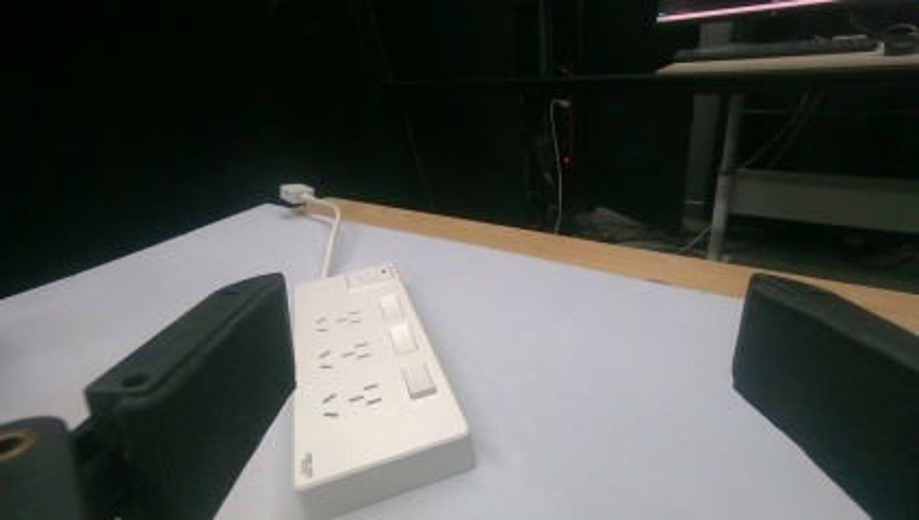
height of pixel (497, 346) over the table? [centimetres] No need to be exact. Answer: 0 cm
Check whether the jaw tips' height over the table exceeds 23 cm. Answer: No
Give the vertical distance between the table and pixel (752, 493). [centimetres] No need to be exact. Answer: 0 cm
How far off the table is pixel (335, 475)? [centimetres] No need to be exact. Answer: 2 cm
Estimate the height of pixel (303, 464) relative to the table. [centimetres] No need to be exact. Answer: 2 cm
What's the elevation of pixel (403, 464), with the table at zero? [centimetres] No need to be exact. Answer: 2 cm
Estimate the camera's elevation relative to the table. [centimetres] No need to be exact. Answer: 20 cm
